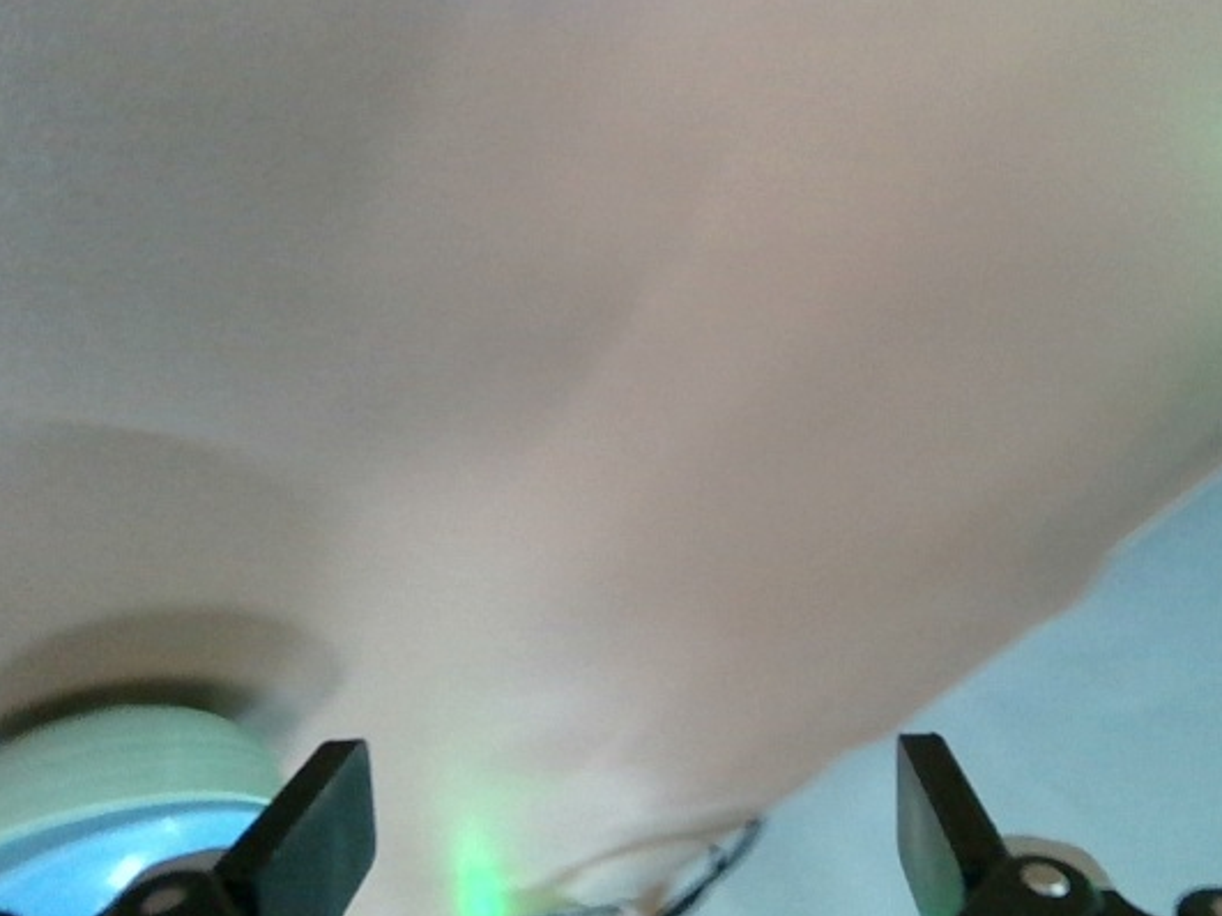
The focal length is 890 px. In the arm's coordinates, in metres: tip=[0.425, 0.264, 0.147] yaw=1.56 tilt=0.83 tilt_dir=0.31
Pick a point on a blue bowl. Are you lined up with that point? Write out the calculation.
Blue bowl: pixel (49, 871)
Where the gripper would land if lowered vertically: (477, 240)
Offset right in the image ≈ -0.194 m
Offset up in the image ≈ -0.164 m
Image right, in the arm's axes = (cos(yaw), sin(yaw)) = (cos(1.56), sin(1.56)) = (0.011, 1.000)
Image up, in the arm's axes = (-sin(yaw), cos(yaw)) = (-1.000, 0.011)
Move = offset right * image right + offset up * image up = -0.194 * (0.011, 1.000) + (-0.164) * (-1.000, 0.011) = (0.162, -0.196) m
New position = tip + move = (0.425, 0.264) + (0.162, -0.196) = (0.587, 0.068) m
Distance to move = sqrt(0.162^2 + (-0.196)^2) = 0.254 m
Lined up (within 0.02 m)? 0.254 >= 0.02, so no
